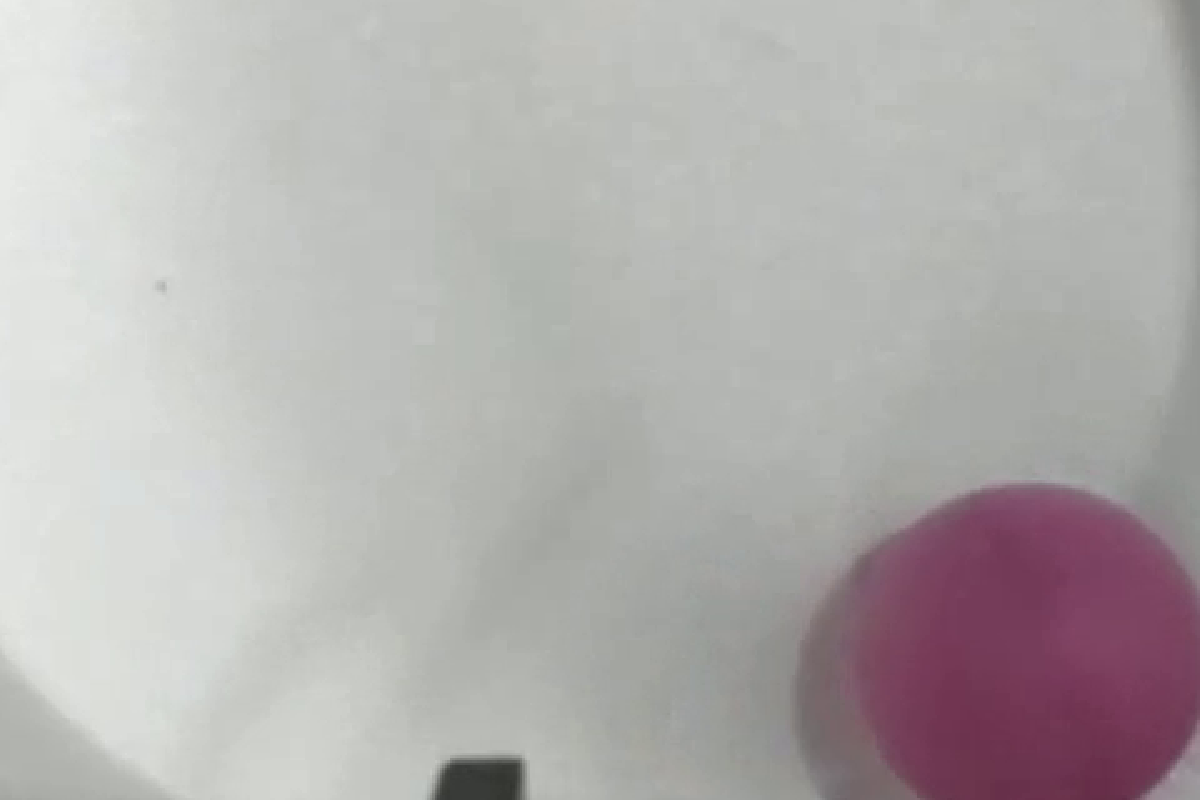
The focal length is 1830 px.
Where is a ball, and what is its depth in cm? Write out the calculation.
Pixel: (1033, 661)
Opposite edges: (876, 749), (1187, 568)
Size in the image = √((1187 - 876)² + (749 - 568)²) = 360 px
Physical size ≈ 4.2 cm
Distance = focal length × physical size / size in the image = 1830 × 4.2 / 360 = 21.4 cm
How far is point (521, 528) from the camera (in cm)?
22.2
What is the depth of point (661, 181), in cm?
21.5
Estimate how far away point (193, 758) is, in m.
0.220
